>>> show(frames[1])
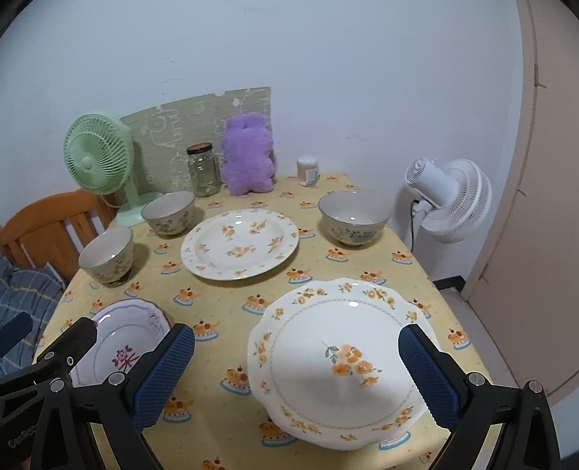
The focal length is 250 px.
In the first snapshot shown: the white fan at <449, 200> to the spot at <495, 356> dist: 37.0 inches.
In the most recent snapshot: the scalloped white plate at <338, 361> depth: 9.7 inches.
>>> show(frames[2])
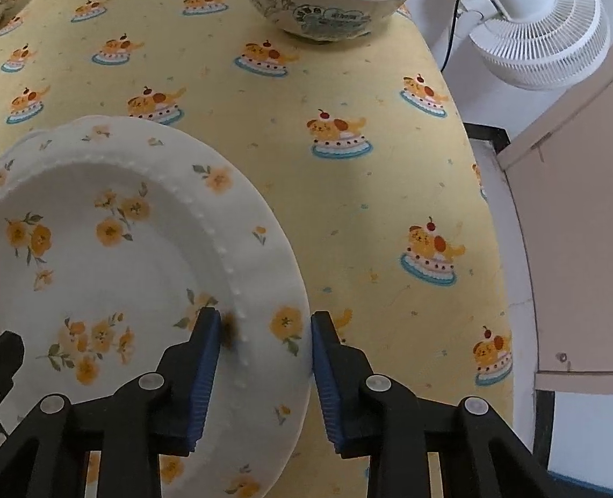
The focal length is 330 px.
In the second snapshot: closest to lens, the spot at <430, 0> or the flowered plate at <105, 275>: The flowered plate at <105, 275>.
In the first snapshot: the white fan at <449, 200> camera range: 24.3 inches.
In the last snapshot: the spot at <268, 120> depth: 7.3 inches.
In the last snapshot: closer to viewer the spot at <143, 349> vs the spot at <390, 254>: The spot at <143, 349>.
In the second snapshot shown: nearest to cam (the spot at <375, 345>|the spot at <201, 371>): The spot at <201, 371>.
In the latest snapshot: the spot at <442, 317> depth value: 6.8 inches.
